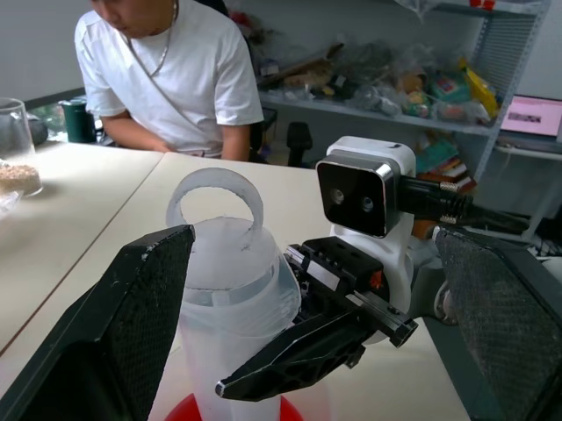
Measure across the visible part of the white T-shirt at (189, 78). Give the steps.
Real size ≈ 44.3 cm
Edge pixels: (86, 92), (252, 71)
Size in pixels = √((252 − 86)² + (92 − 71)²) = 167 px
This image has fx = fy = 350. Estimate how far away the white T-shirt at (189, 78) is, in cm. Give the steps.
Distance = focal length × real size ÷ size in pixels = 350 × 44.3 ÷ 167 = 92.8 cm
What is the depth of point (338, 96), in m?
1.39
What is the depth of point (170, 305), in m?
0.08
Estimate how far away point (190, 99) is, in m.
0.87
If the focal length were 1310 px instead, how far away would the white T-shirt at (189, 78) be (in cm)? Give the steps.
Distance = focal length × real size ÷ size in pixels = 1310 × 44.3 ÷ 167 = 347.5 cm
